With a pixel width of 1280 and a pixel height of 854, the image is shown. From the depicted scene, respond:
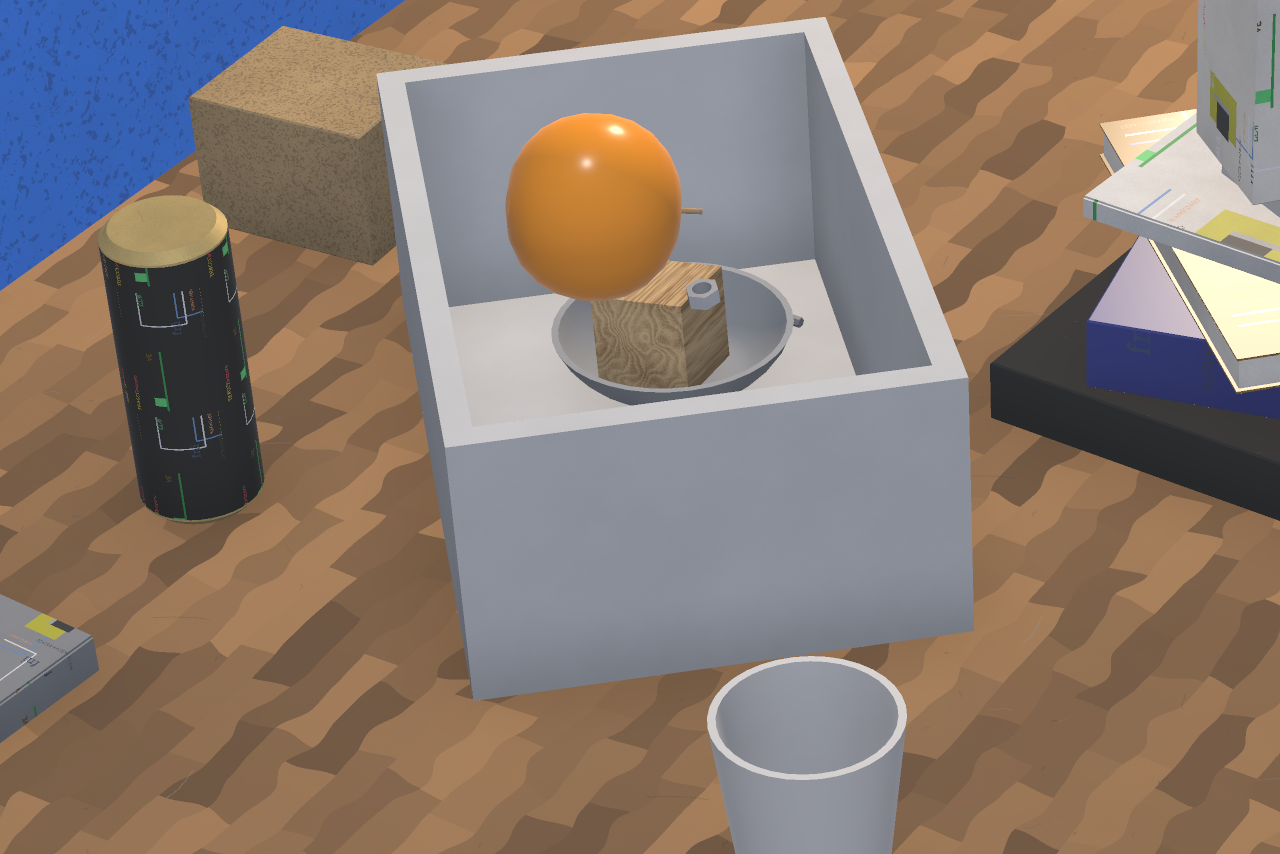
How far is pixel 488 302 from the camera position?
1.773 meters

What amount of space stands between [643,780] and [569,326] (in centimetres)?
29.0

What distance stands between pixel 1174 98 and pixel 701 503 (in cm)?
49.8

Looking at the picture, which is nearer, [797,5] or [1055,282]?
[1055,282]

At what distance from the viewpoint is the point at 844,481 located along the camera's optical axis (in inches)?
59.10

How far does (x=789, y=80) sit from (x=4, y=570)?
40.7 cm

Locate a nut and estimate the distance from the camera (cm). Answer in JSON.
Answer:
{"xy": [703, 294], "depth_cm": 164.9}

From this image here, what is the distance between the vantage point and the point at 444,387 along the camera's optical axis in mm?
1501

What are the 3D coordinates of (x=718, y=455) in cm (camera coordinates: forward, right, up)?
(148.6, 3.0, -1.1)

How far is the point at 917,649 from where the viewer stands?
5.060 feet

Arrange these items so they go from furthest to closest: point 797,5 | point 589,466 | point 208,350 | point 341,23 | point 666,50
1. point 341,23
2. point 797,5
3. point 666,50
4. point 208,350
5. point 589,466

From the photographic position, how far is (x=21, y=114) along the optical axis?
213.2 cm

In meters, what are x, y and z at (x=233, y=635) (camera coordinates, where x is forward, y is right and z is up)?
(1.580, -0.164, -0.084)

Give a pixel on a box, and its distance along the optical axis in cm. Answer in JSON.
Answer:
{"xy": [301, 143], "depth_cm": 179.4}

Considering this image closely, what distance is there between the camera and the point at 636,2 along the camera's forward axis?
201.3 cm

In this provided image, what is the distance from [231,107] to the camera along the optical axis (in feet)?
5.926

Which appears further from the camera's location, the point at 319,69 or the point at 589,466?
the point at 319,69

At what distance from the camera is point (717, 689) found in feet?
5.017

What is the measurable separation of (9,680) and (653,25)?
0.603 metres
